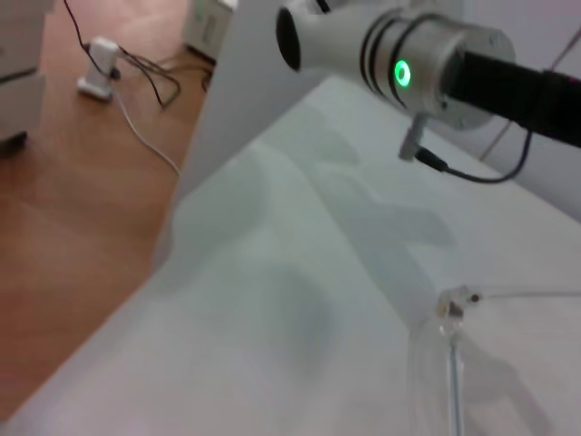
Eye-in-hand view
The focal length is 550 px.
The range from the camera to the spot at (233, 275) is 382 millimetres.
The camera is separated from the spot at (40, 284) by 1130 millimetres.
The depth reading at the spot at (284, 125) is 560 millimetres.
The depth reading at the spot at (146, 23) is 2119 millimetres.
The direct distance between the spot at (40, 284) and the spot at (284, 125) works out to 798 millimetres.
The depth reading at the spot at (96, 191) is 1396 millimetres.
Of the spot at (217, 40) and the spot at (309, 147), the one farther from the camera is the spot at (217, 40).
